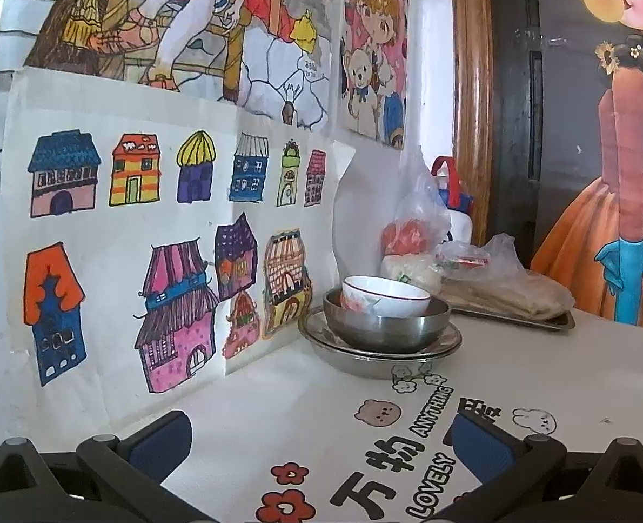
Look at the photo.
Q: What depth does the camera see the spot at pixel (x=315, y=23) at?
A: 39.6 centimeters
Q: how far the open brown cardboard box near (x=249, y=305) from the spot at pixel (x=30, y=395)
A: not found
Q: Does the photo show a steel bowl? Write 1 for yes and 0 for no.
A: 1
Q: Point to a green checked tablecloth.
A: green checked tablecloth not found
